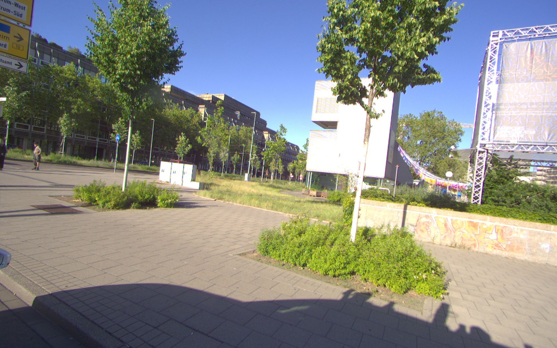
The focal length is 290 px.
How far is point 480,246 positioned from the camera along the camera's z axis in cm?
740

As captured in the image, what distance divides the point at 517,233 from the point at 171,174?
18483 mm

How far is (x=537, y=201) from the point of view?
39.9 feet

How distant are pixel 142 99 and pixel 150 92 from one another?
29 cm

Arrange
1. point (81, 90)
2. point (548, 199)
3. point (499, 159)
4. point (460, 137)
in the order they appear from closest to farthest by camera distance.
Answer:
point (548, 199) < point (499, 159) < point (81, 90) < point (460, 137)

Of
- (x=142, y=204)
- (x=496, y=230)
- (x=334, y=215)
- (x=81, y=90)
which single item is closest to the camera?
(x=496, y=230)

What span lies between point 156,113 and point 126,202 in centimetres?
289

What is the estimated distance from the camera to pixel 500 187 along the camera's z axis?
542 inches

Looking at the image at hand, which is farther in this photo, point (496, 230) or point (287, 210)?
point (287, 210)

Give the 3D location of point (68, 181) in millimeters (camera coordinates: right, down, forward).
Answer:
(-10127, -27, 13685)

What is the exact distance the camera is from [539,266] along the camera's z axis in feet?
21.6

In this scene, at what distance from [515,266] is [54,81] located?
7504 centimetres

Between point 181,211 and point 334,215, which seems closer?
point 181,211

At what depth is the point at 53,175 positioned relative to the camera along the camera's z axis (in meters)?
16.1

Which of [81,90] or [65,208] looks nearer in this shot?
[65,208]

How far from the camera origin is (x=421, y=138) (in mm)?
64764

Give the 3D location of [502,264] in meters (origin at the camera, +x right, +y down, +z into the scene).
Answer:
(4.94, 1.75, 6.35)

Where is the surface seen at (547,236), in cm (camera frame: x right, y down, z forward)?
(632, 125, 676)

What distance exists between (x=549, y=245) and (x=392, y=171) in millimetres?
29947

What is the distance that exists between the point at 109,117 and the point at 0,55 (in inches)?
2359

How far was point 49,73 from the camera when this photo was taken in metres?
47.3

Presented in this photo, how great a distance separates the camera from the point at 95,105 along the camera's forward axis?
176 ft

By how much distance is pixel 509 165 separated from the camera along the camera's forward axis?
46.9 feet
